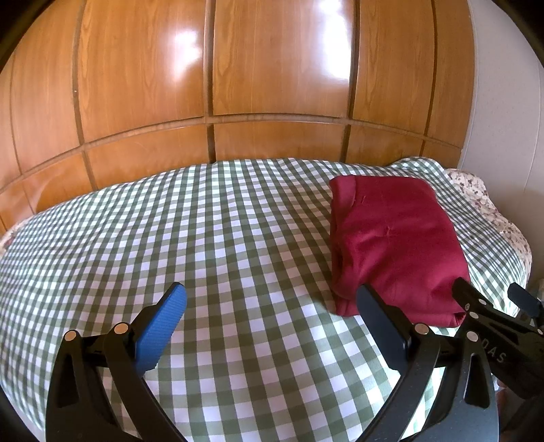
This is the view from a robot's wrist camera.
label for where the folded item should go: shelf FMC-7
Estimate how far from the lens the surface at (183, 219) is.
0.357 m.

Which has the larger depth value, the dark red garment at (394, 245) or the green-and-white checked bed cover at (204, 245)?
The green-and-white checked bed cover.

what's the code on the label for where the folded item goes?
FMC-7

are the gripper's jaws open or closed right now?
they're open

Which is further into the scene, the surface at (389, 283) or the glossy wooden panelled wall at (272, 85)?
The glossy wooden panelled wall at (272, 85).

Check whether the distance from the camera to the surface at (158, 344) exceeds 0.039 m.
Yes.

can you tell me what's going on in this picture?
two black robot grippers with blue pads are over a checked cover, with a folded dark red cloth on the right and shiny wooden panels behind.

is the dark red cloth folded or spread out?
it's folded into a compact bundle.

